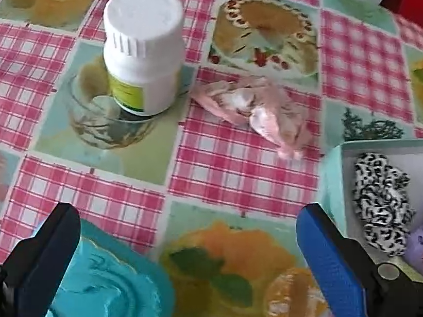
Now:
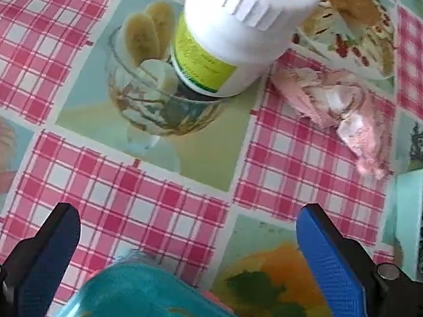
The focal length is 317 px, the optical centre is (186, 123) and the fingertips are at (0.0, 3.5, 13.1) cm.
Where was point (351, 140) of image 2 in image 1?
[263, 130]
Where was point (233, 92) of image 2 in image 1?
[158, 109]
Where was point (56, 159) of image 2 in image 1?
[36, 174]
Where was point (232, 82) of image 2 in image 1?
[150, 101]
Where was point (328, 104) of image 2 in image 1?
[235, 105]
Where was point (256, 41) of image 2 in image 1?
[144, 66]
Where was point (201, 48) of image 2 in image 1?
[116, 79]
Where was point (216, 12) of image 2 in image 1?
[115, 52]
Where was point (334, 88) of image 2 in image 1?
[238, 91]
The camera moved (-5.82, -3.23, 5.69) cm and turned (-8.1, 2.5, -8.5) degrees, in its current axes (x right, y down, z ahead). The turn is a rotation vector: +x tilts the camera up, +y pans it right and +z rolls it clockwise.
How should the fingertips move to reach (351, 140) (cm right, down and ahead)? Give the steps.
Match in image 1: (263, 130)
Lens distortion: too large to triangulate
Depth by eye: about 18.6 cm
Right of the camera: about 10.7 cm
Down from the camera: about 1.1 cm
Offset = (right, down, depth) - fingertips = (10.7, 1.1, 18.6) - (0.0, 3.5, 13.1) = (10.7, -2.4, 5.5) cm
Would the fingertips close on that exact spot? no
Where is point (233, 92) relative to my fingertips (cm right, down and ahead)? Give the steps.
Match in image 1: (158, 109)
Lens distortion: small
Corrected for the turn = (158, 109) rotated by (8.1, -2.5, 8.5) degrees = (149, 58)
Shift in x = 149 - 233 = -84 px
Pixels from centre = 149 - 186 = -37 px
Depth = (focal length * move right - pixels from centre * move ahead) / shift = (317 * (-5.82) - (-37) * 5.69) / (-84) = (-1844.94 - (-210.53)) / (-84) = -1634.41 / (-84) = 19.5 cm
Right of the camera = (x - centre x) * depth / focal length = (233 - 186) * 19.5 / 317 = 2.9 cm
Down from the camera = (y - centre y) * depth / focal length = (92 - 123) * 19.5 / 317 = -1.9 cm
Offset = (right, down, depth) - fingertips = (2.9, -1.9, 19.5) - (0.0, 3.5, 13.1) = (2.9, -5.4, 6.4) cm
Would the fingertips close on that exact spot? no
